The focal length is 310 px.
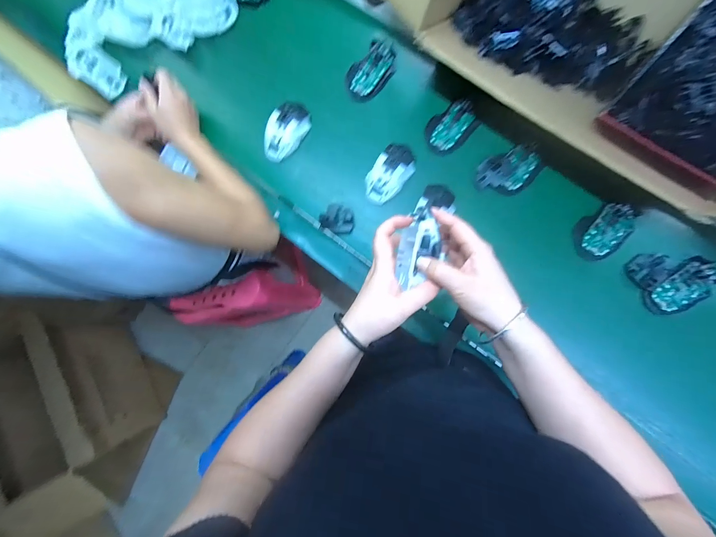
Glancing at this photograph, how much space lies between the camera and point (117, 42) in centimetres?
65.5

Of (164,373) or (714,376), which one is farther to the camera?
(164,373)

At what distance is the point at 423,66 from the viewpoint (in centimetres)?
58.9

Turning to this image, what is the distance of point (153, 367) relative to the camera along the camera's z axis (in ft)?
4.688

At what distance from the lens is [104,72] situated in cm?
65.5

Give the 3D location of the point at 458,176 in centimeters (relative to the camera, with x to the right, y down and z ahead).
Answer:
(18.3, -16.7, 56.0)

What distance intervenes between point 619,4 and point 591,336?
1.731 feet

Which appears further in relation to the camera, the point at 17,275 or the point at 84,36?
the point at 84,36

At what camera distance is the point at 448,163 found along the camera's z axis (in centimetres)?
56.7

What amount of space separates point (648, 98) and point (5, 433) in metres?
2.049

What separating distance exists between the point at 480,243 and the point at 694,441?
1.806 feet

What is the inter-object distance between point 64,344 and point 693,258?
1.597m

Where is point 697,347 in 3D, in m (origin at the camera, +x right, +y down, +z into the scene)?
(0.564, 0.131, 0.510)

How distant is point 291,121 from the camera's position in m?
0.582

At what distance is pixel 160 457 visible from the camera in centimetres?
136.7

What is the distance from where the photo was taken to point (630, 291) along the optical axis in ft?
1.704

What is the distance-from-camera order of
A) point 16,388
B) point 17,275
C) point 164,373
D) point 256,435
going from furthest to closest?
point 164,373 > point 16,388 > point 17,275 > point 256,435

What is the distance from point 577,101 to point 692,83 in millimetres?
132

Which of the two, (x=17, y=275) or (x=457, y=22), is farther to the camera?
(x=457, y=22)

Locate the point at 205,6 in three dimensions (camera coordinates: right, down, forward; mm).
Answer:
(-310, -531, 623)

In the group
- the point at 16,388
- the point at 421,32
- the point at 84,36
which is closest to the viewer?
the point at 421,32

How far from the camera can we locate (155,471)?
1341 millimetres

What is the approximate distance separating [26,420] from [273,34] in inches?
63.85
